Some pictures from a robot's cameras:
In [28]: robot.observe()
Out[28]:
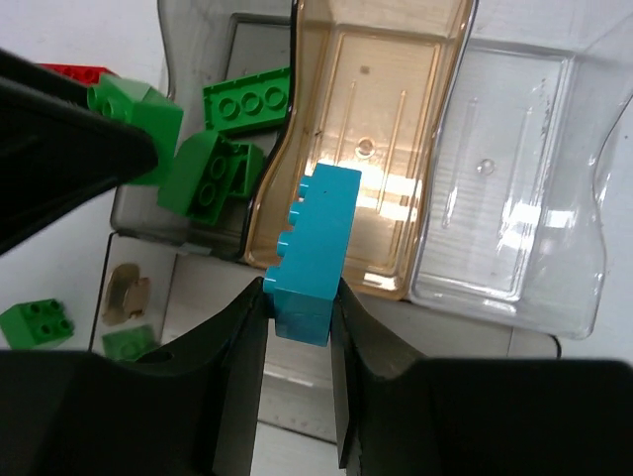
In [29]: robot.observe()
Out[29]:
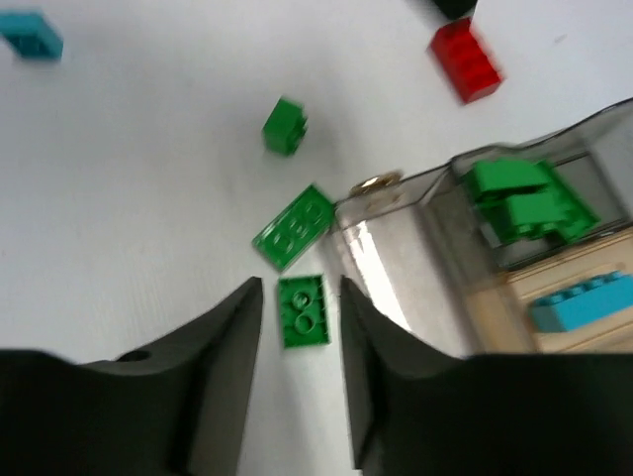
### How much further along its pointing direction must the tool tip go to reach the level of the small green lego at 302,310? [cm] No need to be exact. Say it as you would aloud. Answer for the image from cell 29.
five centimetres

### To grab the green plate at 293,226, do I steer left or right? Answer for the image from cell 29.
left

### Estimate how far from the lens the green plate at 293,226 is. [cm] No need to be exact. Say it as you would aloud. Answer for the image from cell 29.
twenty-nine centimetres

